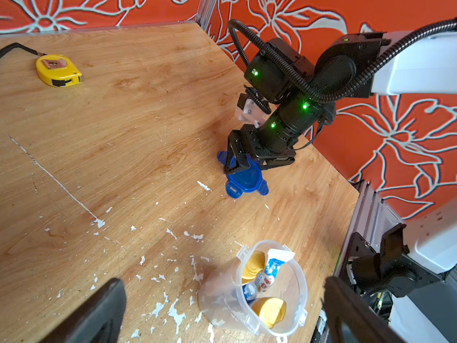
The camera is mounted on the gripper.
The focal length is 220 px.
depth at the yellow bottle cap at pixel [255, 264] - 9 inches
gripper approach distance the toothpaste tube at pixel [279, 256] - 4 inches
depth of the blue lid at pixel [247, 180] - 16 inches
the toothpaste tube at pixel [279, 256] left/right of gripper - right
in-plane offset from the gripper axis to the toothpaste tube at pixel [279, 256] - 2 inches right, 4 inches down
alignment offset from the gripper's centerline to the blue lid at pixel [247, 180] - 2 inches right, 5 inches down
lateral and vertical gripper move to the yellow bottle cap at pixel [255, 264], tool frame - 1 inch to the right; 4 inches down
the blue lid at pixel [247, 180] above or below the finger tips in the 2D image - above
